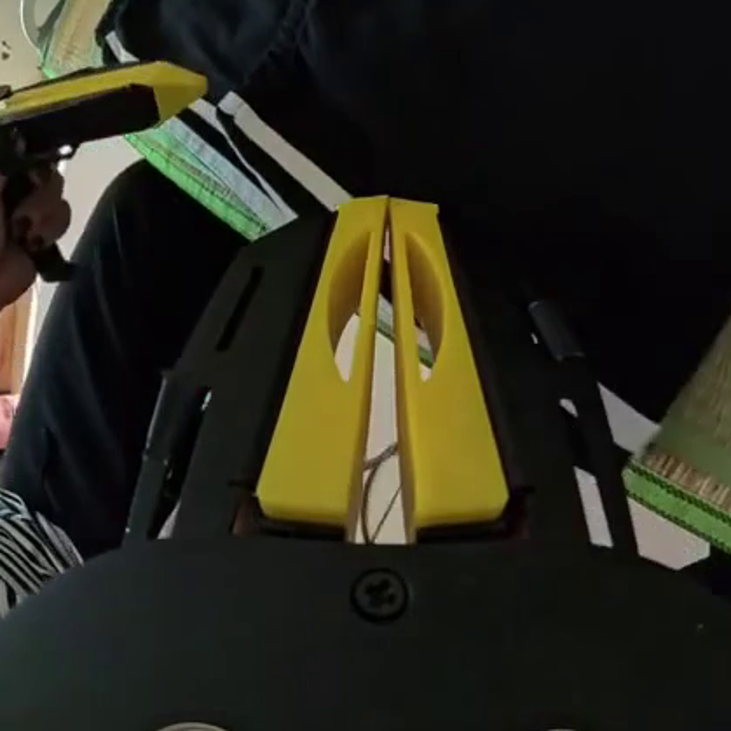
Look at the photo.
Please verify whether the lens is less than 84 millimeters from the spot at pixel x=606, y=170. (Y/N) N
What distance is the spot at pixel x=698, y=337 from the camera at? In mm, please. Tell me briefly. Estimated at 153 millimeters.
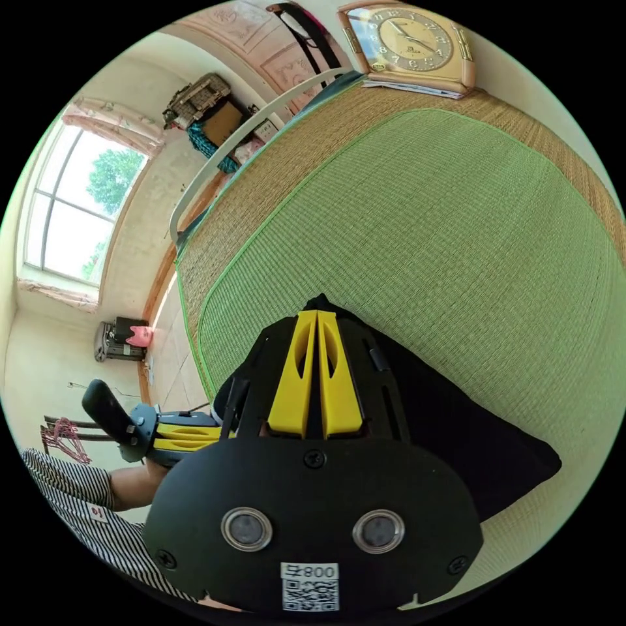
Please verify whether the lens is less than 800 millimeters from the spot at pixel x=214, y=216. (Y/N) Y
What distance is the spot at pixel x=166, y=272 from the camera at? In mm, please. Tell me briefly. Estimated at 2013 millimeters.
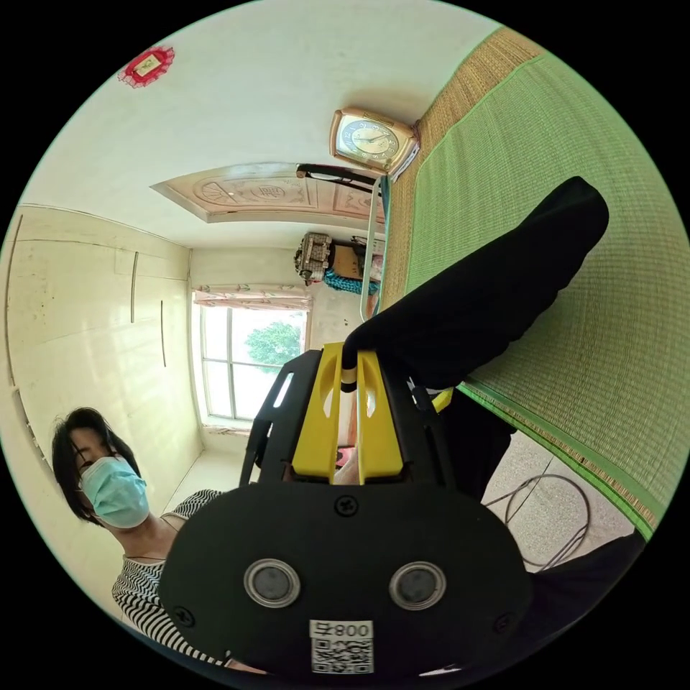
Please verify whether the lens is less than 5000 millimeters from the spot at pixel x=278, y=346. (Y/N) Y
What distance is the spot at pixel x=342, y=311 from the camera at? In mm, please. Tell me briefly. Estimated at 2874 millimeters.
